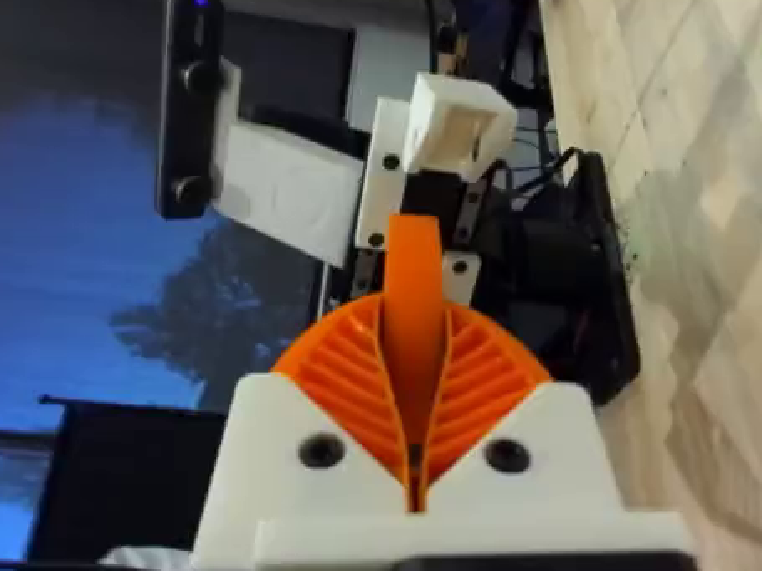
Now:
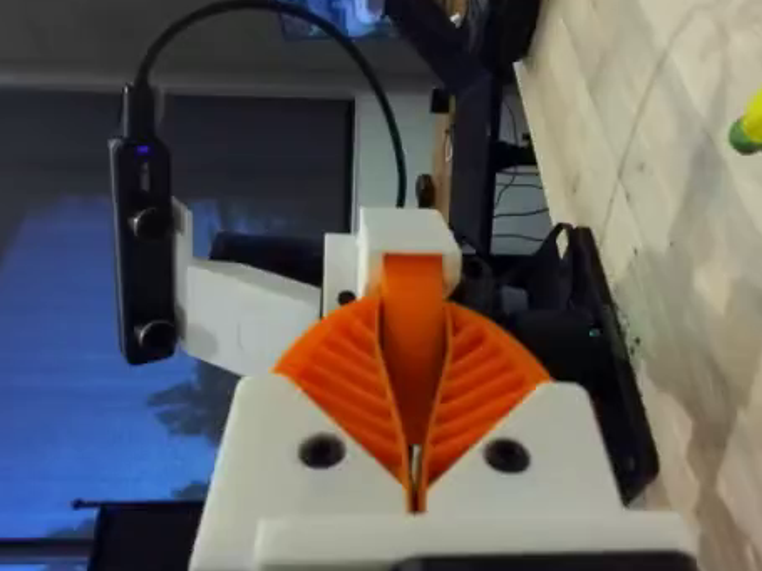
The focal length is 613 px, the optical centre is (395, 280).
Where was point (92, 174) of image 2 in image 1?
[79, 72]
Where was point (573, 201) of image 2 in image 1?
[586, 128]
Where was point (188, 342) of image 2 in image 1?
[222, 202]
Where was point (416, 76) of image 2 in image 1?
[422, 12]
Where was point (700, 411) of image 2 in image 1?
[688, 317]
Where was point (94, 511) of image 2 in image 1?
[61, 409]
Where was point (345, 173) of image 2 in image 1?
[340, 104]
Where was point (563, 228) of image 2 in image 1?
[574, 153]
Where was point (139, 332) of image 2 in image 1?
[177, 186]
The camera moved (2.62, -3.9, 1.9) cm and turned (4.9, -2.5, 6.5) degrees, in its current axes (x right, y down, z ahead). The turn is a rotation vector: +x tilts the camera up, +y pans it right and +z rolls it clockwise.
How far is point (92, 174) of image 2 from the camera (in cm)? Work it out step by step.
Match in image 1: (79, 72)
Lens distortion: small
With the camera's turn undone = (79, 72) rotated by (-4.9, 2.5, -6.5) degrees = (101, 166)
Disparity in x = 101 - 92 = 9 px, too small to triangulate
Estimated depth ≈ 272.1 cm
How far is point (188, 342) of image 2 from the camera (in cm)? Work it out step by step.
Match in image 1: (222, 202)
Lens distortion: small
With the camera's turn undone = (222, 202) rotated by (-4.9, 2.5, -6.5) degrees = (247, 273)
Disparity in y = 273 - 342 = -69 px
Pixels from centre = 273 - 280 = -7 px
Depth = (focal length · move down - pixels from centre · move ahead) / disparity = (613 · (-3.9) - (-7) · 1.9) / (-69) = (-2390.7 - (-13.3)) / (-69) = -2377.4 / (-69) = 34.5 cm
